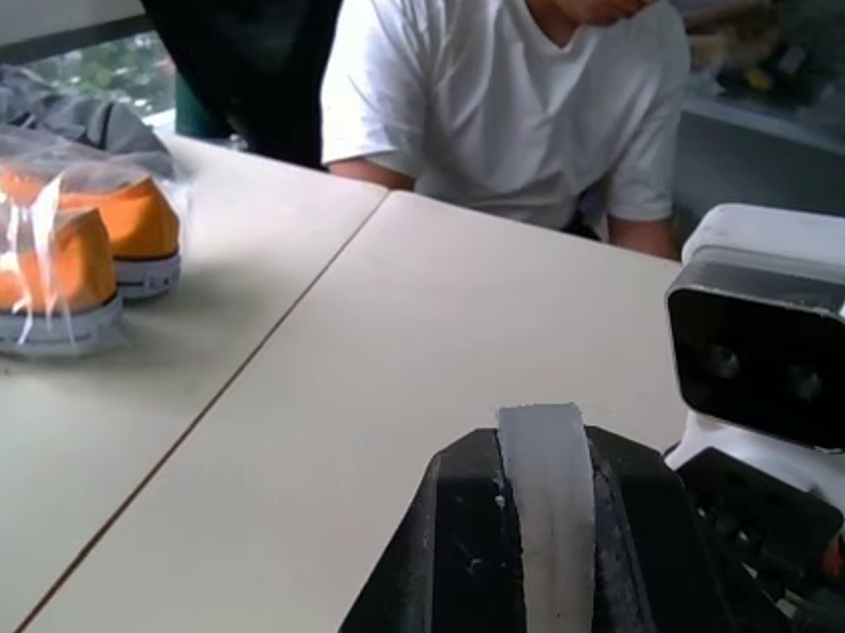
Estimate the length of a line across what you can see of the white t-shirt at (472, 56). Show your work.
Actual span ≈ 43.9 cm
Edges: (339, 25), (678, 105)
Span in the image = sqrt((678 - 339)^2 + (105 - 25)^2) = 348 px
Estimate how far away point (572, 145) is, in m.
0.998
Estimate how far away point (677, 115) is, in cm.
104.2
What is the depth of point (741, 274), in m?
0.166
